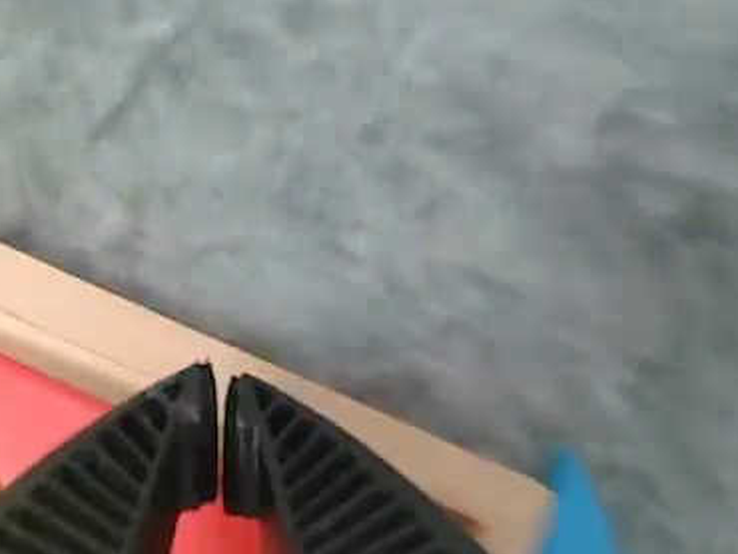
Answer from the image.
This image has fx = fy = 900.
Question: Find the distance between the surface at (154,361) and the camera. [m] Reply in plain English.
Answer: The estimated depth of the surface at (154,361) from the camera is 0.147 m.

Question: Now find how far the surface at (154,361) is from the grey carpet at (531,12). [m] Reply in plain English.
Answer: From the grey carpet at (531,12) to the surface at (154,361) it is 0.097 m.

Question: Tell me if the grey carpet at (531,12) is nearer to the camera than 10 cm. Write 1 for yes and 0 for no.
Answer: 0

